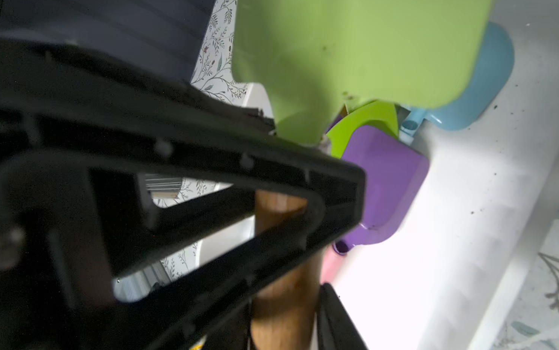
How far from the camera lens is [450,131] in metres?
0.202

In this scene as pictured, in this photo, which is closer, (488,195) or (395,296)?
(488,195)

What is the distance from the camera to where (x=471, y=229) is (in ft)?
0.620

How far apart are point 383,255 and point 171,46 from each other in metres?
0.563

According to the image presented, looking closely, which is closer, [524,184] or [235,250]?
[235,250]

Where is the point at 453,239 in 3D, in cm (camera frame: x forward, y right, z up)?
(19.6, 13.4, -4.5)

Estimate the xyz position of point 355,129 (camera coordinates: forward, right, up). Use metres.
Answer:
(0.215, 0.066, 0.037)

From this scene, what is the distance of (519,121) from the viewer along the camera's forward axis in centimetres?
17.4

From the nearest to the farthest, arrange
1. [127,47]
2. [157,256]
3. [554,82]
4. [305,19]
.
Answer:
[305,19]
[157,256]
[554,82]
[127,47]

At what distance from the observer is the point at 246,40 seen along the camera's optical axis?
0.224 ft

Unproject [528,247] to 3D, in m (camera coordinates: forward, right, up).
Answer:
(0.121, 0.119, -0.032)

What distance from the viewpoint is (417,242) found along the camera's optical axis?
213mm

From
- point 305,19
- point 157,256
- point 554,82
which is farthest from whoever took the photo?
point 554,82

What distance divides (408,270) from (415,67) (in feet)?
0.665

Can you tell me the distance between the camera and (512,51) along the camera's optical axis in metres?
0.176

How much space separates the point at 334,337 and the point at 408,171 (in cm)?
16.0

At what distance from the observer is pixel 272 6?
0.062m

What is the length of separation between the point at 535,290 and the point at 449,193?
0.073 meters

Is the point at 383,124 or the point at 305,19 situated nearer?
the point at 305,19

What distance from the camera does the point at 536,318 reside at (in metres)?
0.168

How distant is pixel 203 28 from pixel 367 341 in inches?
24.48

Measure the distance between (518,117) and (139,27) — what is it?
60.5 cm

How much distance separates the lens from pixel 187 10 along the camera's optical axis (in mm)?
537
